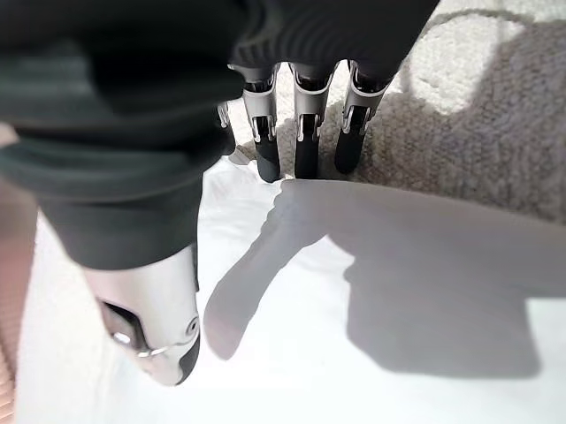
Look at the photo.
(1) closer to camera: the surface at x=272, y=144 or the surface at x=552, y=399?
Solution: the surface at x=552, y=399
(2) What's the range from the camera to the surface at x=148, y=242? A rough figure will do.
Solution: 6 centimeters
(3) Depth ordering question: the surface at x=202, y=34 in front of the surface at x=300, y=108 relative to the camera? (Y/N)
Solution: Y
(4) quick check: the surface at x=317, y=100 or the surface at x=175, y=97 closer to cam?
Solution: the surface at x=175, y=97
